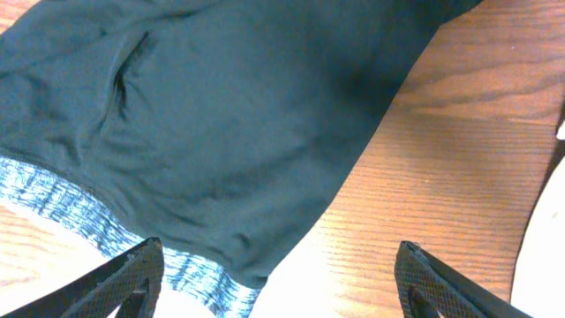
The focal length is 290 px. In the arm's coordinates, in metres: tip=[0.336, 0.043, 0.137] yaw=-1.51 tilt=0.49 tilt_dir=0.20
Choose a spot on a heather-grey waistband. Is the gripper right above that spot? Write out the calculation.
Heather-grey waistband: at (36, 190)
Going straight down, the gripper lands at: (293, 209)
Error right in the picture ~ -0.232 m
Error up in the picture ~ 0.013 m
Picture right, in the arm's axes = (cos(yaw), sin(yaw)) = (cos(-1.51), sin(-1.51)) = (0.061, -0.998)
Picture up, in the arm's axes = (-sin(yaw), cos(yaw)) = (0.998, 0.061)
Move = error right * picture right + error up * picture up = -0.232 * (0.061, -0.998) + 0.013 * (0.998, 0.061) = (-0.001, 0.232) m
Goal = tip + move = (0.336, 0.043) + (-0.001, 0.232) = (0.335, 0.275) m
Length of the move = sqrt((-0.001)**2 + 0.232**2) = 0.232 m
Lined up (within 0.02 m)? 0.232 >= 0.02, so no
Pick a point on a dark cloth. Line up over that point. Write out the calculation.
Dark cloth: at (199, 106)
Going straight down, the gripper lands at: (293, 209)
Error right in the picture ~ -0.083 m
Error up in the picture ~ 0.088 m
Picture right, in the arm's axes = (cos(yaw), sin(yaw)) = (cos(-1.51), sin(-1.51)) = (0.061, -0.998)
Picture up, in the arm's axes = (-sin(yaw), cos(yaw)) = (0.998, 0.061)
Move = error right * picture right + error up * picture up = -0.083 * (0.061, -0.998) + 0.088 * (0.998, 0.061) = (0.083, 0.088) m
Goal = tip + move = (0.336, 0.043) + (0.083, 0.088) = (0.419, 0.131) m
Length of the move = sqrt(0.083**2 + 0.088**2) = 0.121 m
Lined up before moving (within 0.02 m)? 0.121 >= 0.02, so no
